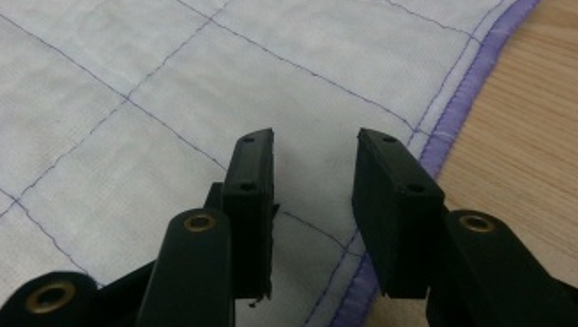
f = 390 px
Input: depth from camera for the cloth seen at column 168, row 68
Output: 13.5 centimetres
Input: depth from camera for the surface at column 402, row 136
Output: 12.1 centimetres
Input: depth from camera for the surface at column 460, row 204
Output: 11.3 centimetres
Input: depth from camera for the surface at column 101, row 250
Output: 10.5 centimetres
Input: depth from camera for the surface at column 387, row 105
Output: 12.9 centimetres
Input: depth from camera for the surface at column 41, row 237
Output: 10.7 centimetres
